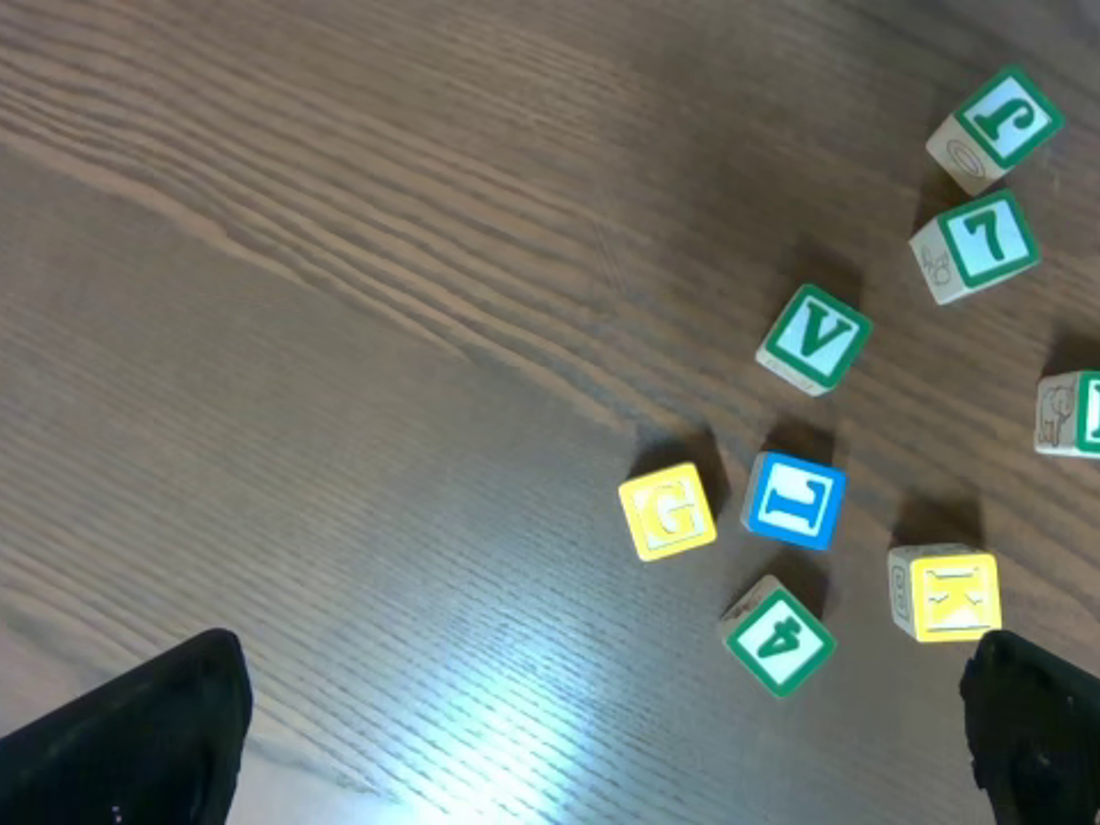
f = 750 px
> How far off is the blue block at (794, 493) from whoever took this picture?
roughly 27.2 cm
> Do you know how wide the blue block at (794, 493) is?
roughly 3.2 cm
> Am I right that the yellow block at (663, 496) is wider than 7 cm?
no
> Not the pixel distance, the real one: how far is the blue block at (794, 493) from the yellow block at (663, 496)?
roughly 4.8 cm
